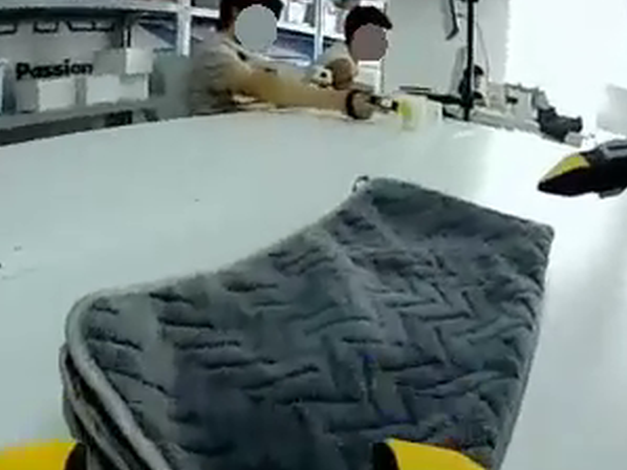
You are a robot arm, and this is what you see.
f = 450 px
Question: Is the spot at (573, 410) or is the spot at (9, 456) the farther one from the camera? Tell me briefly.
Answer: The spot at (573, 410) is the more distant one.

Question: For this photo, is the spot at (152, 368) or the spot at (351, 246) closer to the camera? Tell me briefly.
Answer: The spot at (152, 368), by the look of it.

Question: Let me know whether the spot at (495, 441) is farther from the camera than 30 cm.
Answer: no

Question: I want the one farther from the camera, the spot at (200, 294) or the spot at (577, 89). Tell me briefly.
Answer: The spot at (577, 89) is further.

